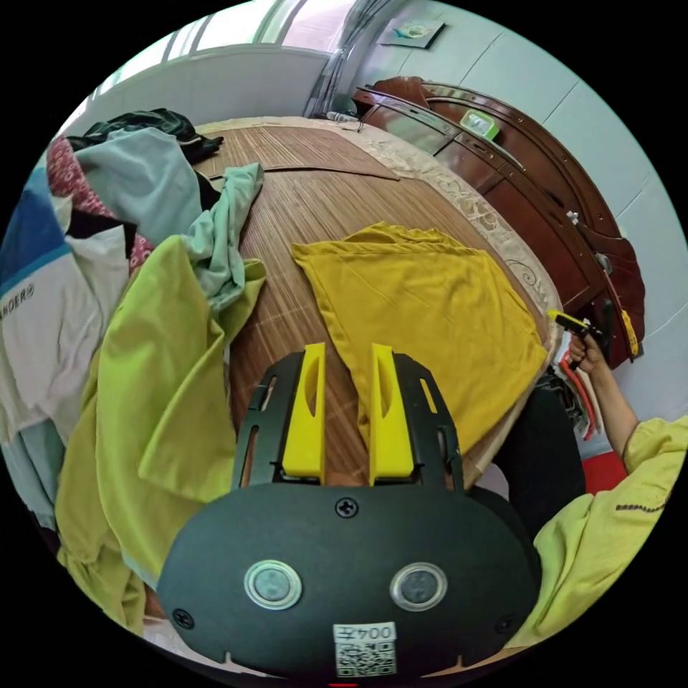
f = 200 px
[request] Report the depth value at the surface at (471, 196).
[reply] approx. 70.3 centimeters
[request] Which of these two is further from the camera: the surface at (504, 309), the surface at (174, 346)?
[reply] the surface at (504, 309)
[request] What's the distance from my viewpoint to the surface at (450, 339)?
[reply] approx. 34.2 centimeters
[request] What's the 3D distance the surface at (471, 196) to the surface at (504, 309)?
[reply] approx. 69.8 centimeters
[request] So how far is the surface at (174, 346) from the surface at (457, 354)?
[reply] approx. 39.8 centimeters
[request] Is it the surface at (457, 354) or the surface at (446, 204) that's closer to the camera?
[reply] the surface at (457, 354)
[request] The surface at (246, 254) — depth?
[reply] approx. 29.7 centimeters
